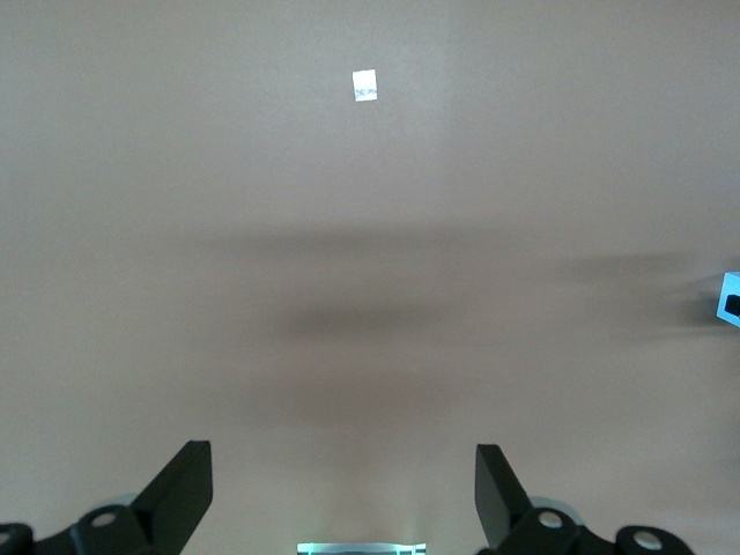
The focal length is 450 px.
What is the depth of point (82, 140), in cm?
49.2
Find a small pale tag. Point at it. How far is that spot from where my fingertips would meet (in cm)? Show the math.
Where the fingertips would meet: pixel (345, 452), depth: about 16.4 cm
Small pale tag: pixel (364, 84), depth: about 47.9 cm
Forward = object depth - fingertip depth = 47.9 - 16.4 = 31.5 cm
Right of the fingertips: about 0.1 cm
Down from the fingertips: about -27.4 cm
Distance = sqrt(forward^2 + right^2 + down^2) = sqrt(31.5^2 + 0.1^2 + (-27.4)^2) = 41.7 cm
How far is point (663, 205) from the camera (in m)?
0.527
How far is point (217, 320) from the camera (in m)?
0.564
